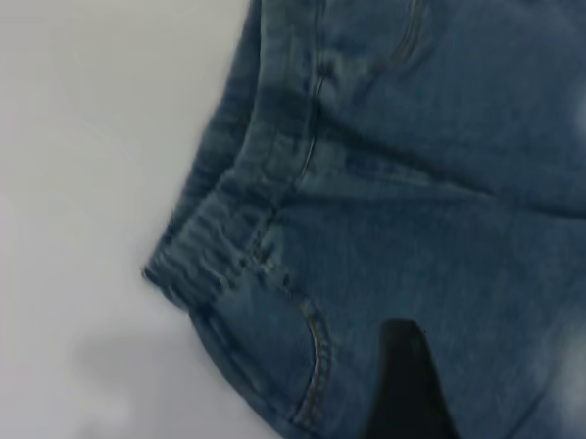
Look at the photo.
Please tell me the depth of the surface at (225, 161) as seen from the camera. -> ~39.1 centimeters
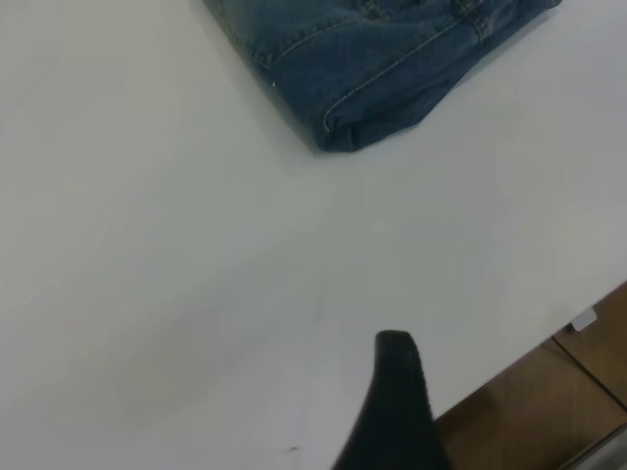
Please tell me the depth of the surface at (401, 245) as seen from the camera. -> ~45.4 centimeters
